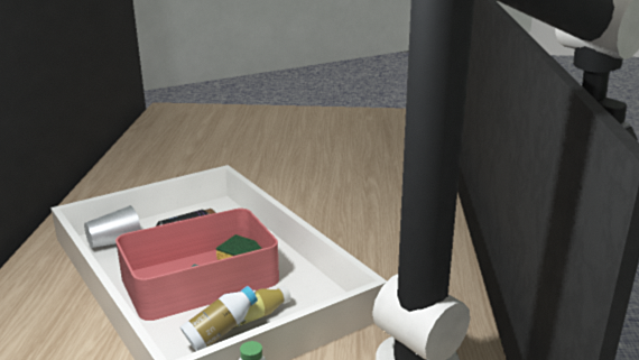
Q: Report the point-to-point distance between the bin at pixel (x=188, y=251) and the bottle at pixel (x=218, y=319). In meters, please. A rough figure will do.
A: 0.32 m
Q: Is the bottle at pixel (x=218, y=319) or is the bin at pixel (x=188, y=251) the farther one from the camera?
A: the bin
Q: Does pixel (x=144, y=292) appear deeper in the image than pixel (x=200, y=157)? Reply YES or NO.
A: NO
